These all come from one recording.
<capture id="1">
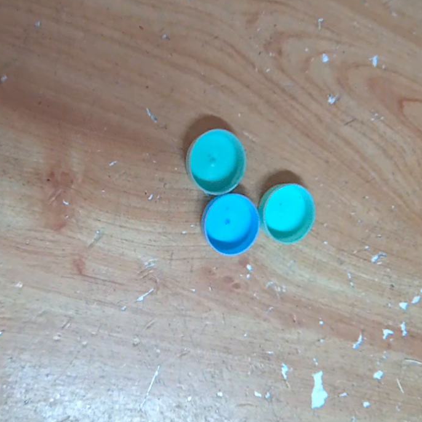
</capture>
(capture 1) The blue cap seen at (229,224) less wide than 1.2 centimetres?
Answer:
No
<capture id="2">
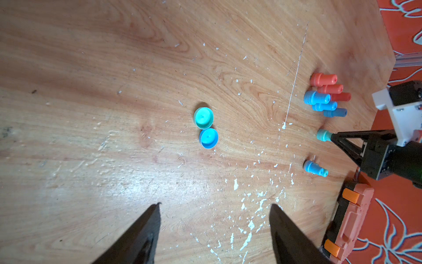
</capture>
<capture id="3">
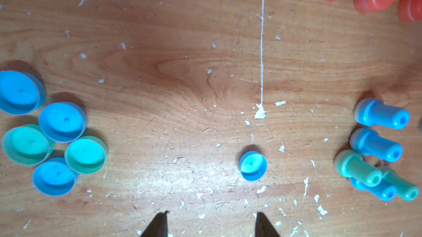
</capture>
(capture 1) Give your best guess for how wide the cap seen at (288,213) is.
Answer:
2.7 centimetres
